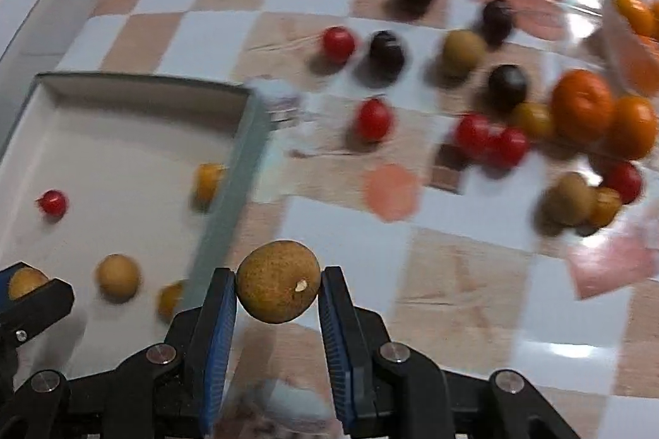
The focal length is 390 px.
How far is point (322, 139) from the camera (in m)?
0.213
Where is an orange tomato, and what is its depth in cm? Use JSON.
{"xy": [581, 98], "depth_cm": 14.4}
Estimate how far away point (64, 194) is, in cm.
24.0
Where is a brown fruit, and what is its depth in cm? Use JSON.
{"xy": [279, 277], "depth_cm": 10.6}
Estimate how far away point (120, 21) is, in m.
0.312
